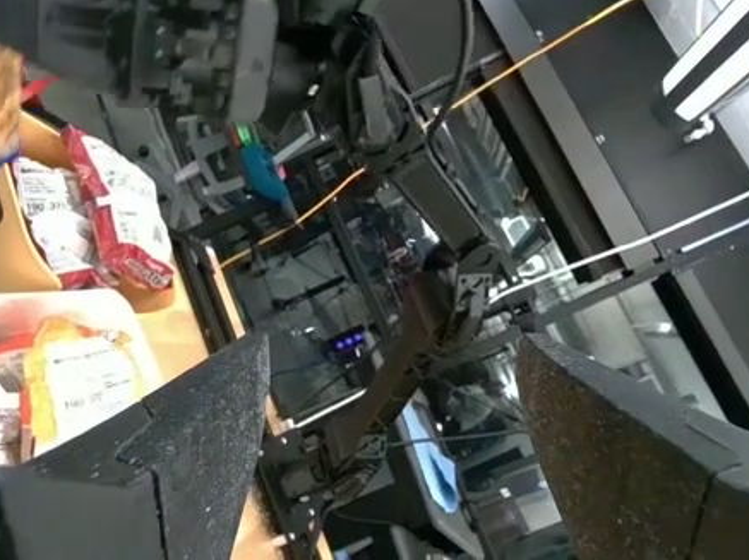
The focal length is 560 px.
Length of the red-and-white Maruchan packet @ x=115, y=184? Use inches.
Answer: approximately 4.9 inches
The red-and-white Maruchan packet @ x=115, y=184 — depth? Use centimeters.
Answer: approximately 43.2 centimeters
